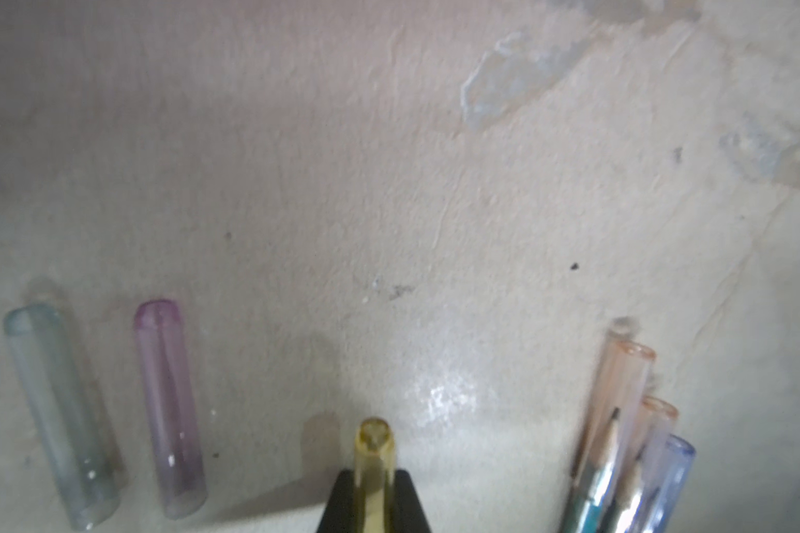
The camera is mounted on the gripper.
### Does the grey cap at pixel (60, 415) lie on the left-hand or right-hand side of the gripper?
left

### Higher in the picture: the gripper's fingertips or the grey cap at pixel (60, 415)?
the grey cap at pixel (60, 415)

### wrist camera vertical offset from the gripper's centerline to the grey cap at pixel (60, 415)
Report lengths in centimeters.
up 2.8 cm

